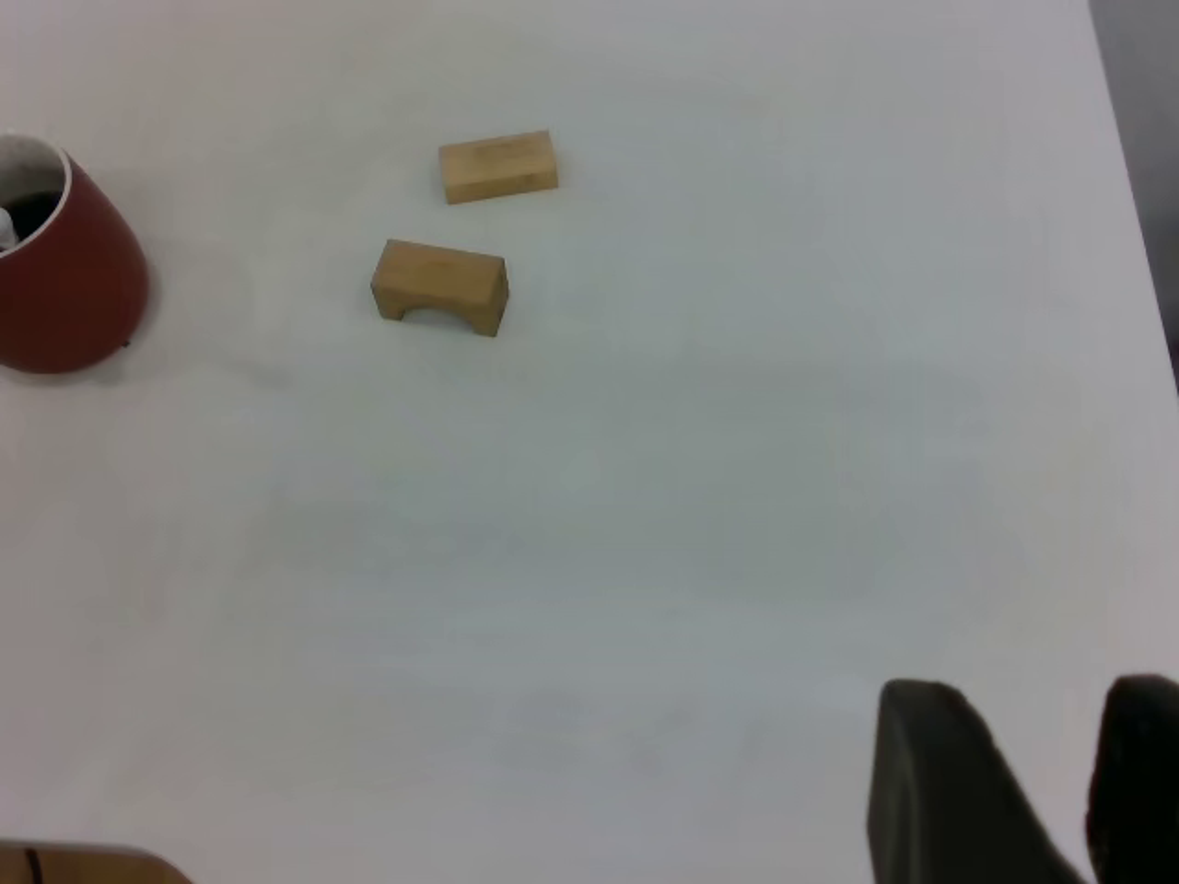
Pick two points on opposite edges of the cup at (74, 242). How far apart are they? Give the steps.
True span ≈ 9.8 cm
Edge pixels: (74, 162), (74, 369)
Span in the image = 369 - 162 = 207 px
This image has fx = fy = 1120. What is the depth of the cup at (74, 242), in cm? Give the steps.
Distance = focal length × true span / span in the image = 1120 × 9.8 / 207 = 53.0 cm
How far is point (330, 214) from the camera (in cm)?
59.4
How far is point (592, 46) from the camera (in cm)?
65.3
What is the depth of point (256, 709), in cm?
46.8
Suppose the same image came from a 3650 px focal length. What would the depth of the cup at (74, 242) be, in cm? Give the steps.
Distance = focal length × true span / span in the image = 3650 × 9.8 / 207 = 172.8 cm
